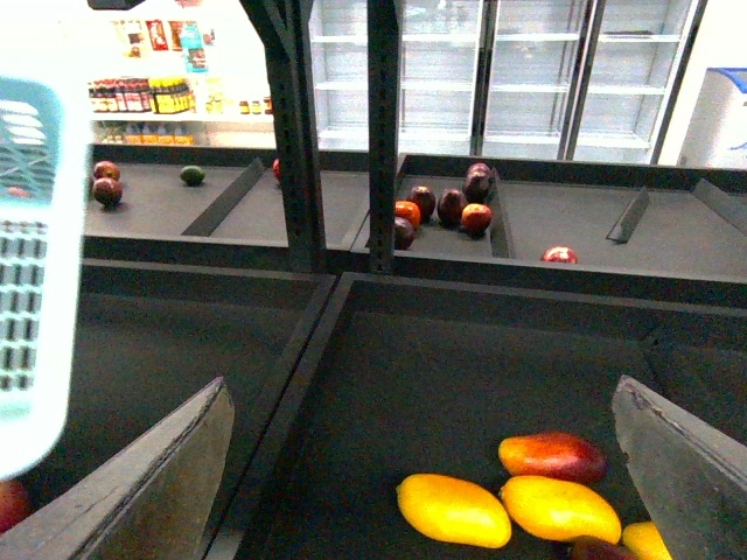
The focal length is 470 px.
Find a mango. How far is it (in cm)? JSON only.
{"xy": [562, 455], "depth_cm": 53.3}
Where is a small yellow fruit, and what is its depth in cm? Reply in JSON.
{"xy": [452, 510], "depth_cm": 48.1}
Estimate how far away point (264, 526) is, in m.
0.49
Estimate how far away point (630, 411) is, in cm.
9.4
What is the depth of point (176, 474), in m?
0.08
